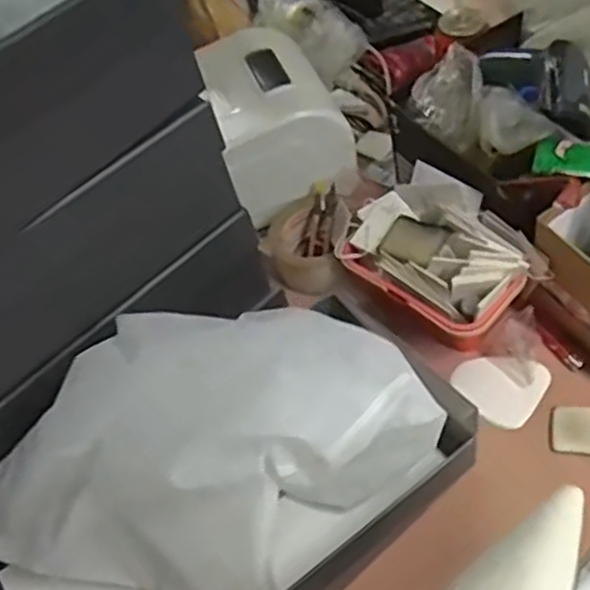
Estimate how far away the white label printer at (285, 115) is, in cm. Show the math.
Opposite edges: (214, 42), (306, 196)
Physical size: about 18.8 cm
Size in the image = sqrt((306 - 214)^2 + (196 - 42)^2) = 179 px
Focal length: about 720 px
Distance = focal length * physical size / size in the image = 720 * 18.8 / 179 = 75.6 cm
